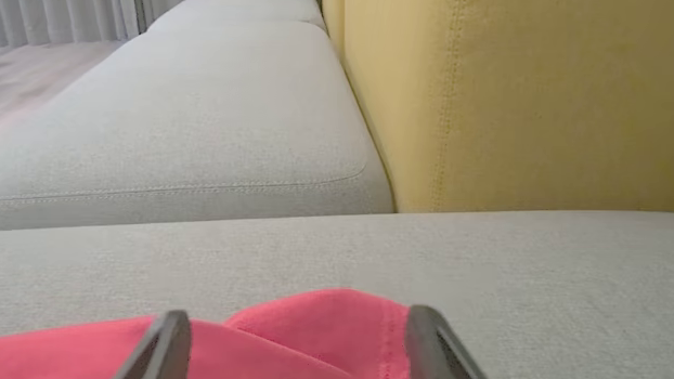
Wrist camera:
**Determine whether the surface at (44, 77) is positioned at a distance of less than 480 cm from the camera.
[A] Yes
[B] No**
A

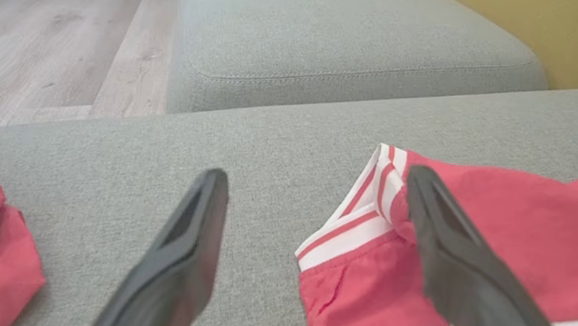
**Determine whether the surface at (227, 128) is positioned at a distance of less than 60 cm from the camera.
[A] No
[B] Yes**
B

